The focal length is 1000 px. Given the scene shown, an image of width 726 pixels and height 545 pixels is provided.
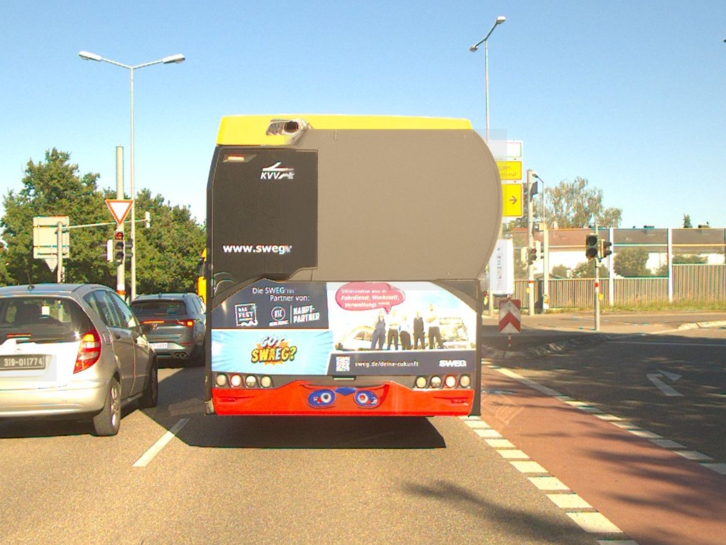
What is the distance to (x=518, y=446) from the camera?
9.94m

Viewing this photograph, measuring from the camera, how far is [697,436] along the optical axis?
10801 mm

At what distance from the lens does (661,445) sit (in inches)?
399

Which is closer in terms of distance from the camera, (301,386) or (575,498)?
(575,498)

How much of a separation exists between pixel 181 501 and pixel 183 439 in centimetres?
299

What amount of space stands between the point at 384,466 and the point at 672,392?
806cm

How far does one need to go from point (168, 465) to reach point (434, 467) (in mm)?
2332

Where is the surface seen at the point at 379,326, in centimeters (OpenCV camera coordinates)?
(15, 47, 905)

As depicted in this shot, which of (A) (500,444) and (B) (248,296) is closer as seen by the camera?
(B) (248,296)

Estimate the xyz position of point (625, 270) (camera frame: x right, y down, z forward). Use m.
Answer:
(19.68, -0.12, 75.45)

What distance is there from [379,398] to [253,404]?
1131 millimetres

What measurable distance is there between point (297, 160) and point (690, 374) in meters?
12.0

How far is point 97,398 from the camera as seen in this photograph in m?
10.2

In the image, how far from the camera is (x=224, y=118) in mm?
9168

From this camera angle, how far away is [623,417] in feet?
40.5

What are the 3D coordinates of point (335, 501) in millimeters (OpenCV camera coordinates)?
(-246, 1966, 8997)

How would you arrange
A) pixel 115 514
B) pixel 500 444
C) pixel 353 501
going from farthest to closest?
pixel 500 444
pixel 353 501
pixel 115 514

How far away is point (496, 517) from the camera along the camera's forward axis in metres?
6.88

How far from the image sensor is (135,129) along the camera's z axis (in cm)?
3281

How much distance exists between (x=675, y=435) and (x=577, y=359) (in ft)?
37.1

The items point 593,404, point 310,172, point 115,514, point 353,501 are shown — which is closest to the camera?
point 115,514

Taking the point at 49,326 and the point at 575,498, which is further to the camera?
the point at 49,326

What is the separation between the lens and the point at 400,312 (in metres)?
9.05
